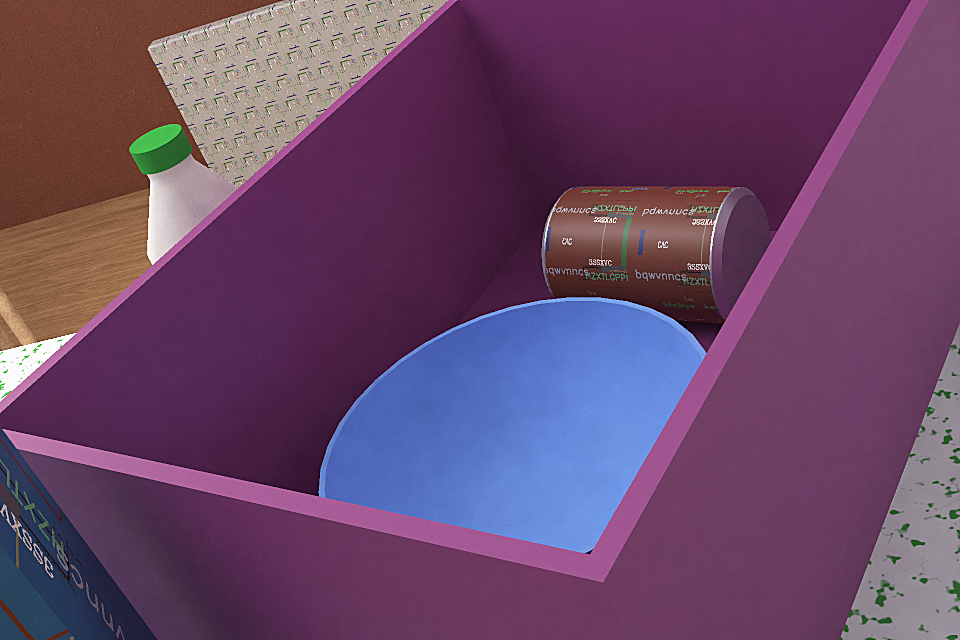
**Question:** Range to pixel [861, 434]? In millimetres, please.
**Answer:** 469

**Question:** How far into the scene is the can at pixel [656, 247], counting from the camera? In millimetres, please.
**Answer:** 615

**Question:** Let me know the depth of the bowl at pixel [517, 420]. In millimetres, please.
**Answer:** 616

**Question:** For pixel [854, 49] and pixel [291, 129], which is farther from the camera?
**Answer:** pixel [291, 129]

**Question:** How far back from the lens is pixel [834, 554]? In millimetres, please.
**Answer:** 452

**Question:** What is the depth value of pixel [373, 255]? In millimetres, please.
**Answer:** 663

